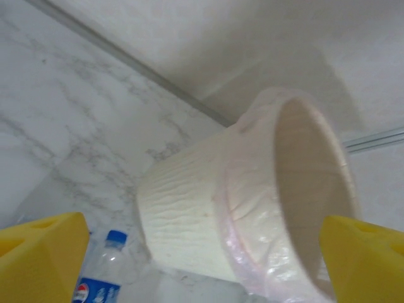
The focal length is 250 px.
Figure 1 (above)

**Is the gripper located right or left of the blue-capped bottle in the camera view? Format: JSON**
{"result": "right"}

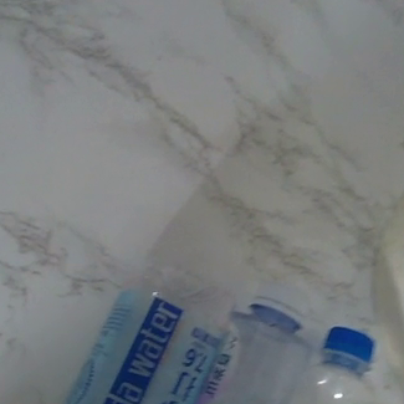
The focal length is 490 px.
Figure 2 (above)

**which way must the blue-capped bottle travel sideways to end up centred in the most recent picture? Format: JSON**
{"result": "right"}

